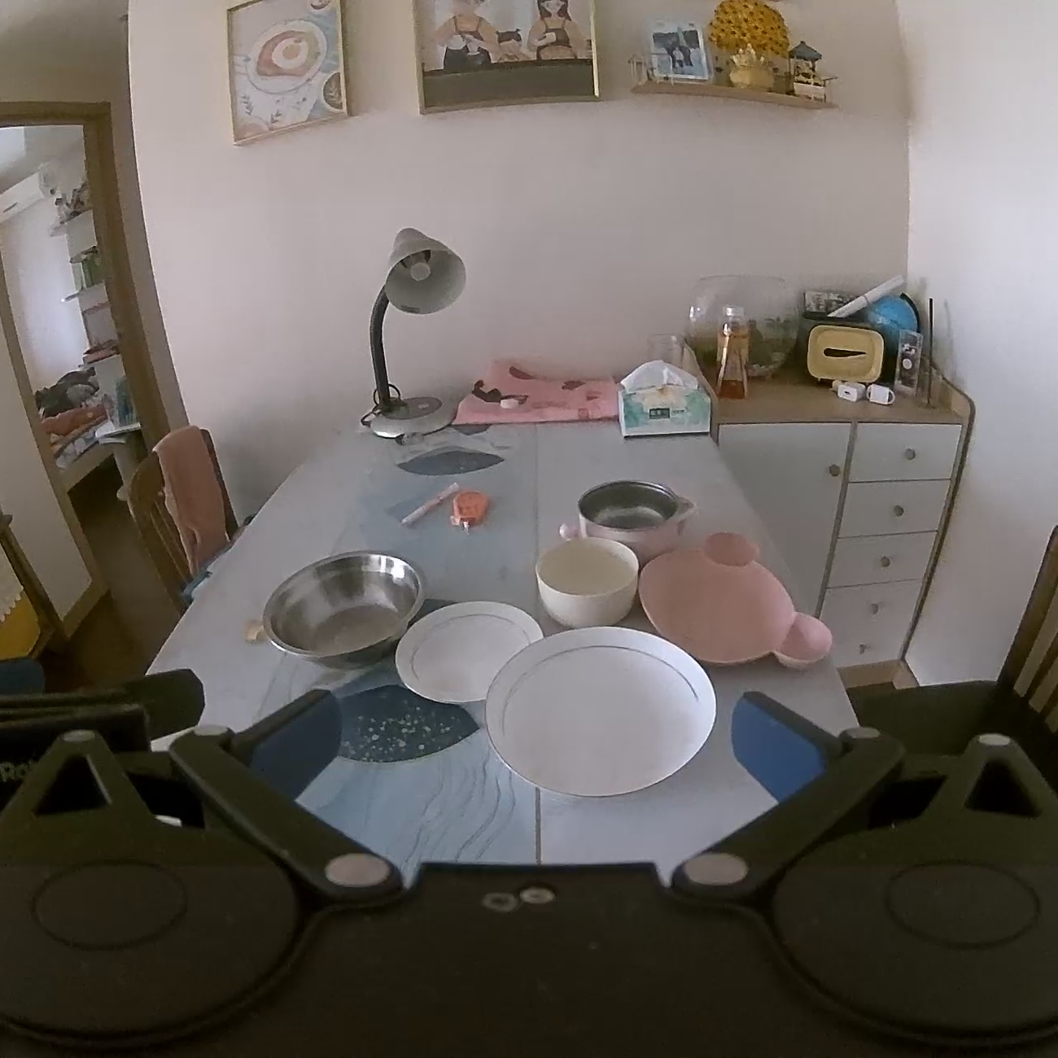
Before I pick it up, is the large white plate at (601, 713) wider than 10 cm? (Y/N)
Y.
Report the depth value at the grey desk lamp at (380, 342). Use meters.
Approximately 1.157 m.
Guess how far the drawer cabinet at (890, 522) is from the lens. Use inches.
Approximately 47.4 in.
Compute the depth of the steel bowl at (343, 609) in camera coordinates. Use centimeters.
Approximately 72.1 cm.
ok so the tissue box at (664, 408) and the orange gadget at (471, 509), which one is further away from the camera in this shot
The tissue box.
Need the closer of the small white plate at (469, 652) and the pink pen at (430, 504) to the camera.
The small white plate.
